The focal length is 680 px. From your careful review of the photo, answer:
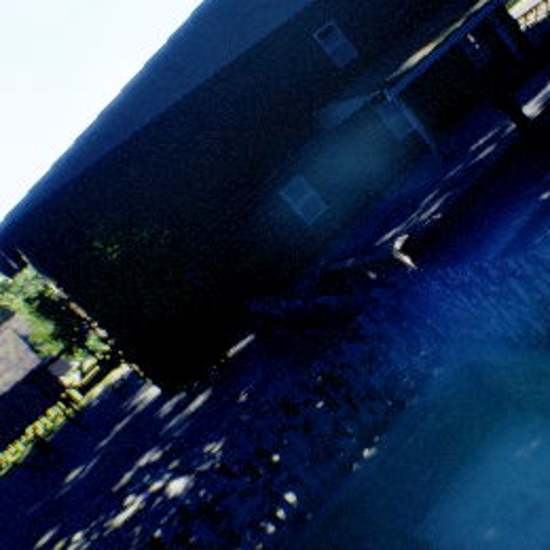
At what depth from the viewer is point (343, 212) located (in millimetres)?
24415

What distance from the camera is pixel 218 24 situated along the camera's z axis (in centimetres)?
2378

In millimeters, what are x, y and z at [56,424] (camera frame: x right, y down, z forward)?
(-12860, 8999, 45766)

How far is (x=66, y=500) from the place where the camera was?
2124 cm

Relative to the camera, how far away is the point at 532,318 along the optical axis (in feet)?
21.6

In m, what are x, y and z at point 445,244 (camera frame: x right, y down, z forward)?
(3.71, -0.66, 14.19)

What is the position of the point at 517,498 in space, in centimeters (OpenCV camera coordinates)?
(265, 243, 716)

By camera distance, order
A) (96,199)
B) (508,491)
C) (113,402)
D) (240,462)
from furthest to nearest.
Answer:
(113,402) → (96,199) → (240,462) → (508,491)

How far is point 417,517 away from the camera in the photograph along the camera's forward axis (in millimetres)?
8268

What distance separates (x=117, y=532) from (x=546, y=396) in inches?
385

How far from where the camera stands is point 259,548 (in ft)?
26.0

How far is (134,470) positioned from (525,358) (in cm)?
1264

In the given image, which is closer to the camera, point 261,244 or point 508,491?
point 508,491

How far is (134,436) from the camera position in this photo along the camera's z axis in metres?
21.6

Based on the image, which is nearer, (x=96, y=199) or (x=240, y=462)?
(x=240, y=462)

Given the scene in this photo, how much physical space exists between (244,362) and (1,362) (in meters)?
54.1

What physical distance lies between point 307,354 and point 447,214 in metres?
4.20

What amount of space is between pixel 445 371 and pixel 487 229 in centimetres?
687

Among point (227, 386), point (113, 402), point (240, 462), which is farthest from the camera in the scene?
point (113, 402)

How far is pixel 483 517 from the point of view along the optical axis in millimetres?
7376

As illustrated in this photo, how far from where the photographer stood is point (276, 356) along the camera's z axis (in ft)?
53.5

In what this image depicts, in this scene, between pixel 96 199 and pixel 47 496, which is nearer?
pixel 96 199

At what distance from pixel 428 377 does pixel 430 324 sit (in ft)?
2.20
